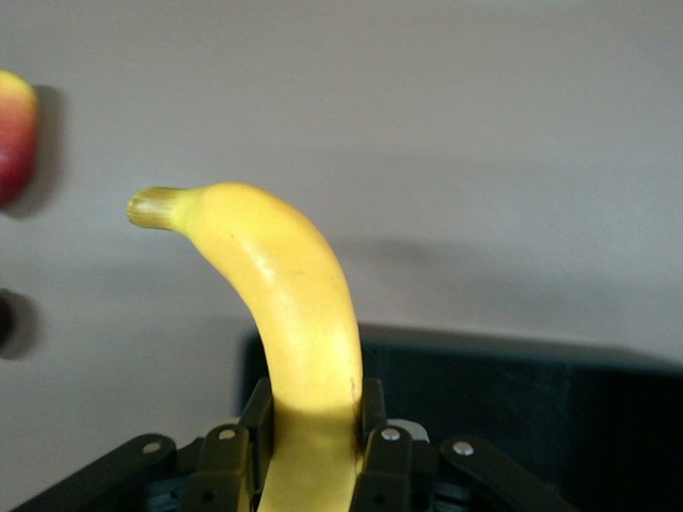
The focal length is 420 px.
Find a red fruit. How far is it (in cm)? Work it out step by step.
Location: (17, 95)
Edge pixels: (19, 77), (19, 195)
Span in pixels = 195 − 77 = 118 px
True span ≈ 9.7 cm
Depth = focal length × true span ÷ span in pixels = 420 × 9.7 ÷ 118 = 34.5 cm
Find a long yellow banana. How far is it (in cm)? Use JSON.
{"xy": [279, 261], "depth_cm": 14.3}
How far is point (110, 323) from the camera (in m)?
0.374
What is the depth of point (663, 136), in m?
0.343
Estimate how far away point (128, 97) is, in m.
0.366
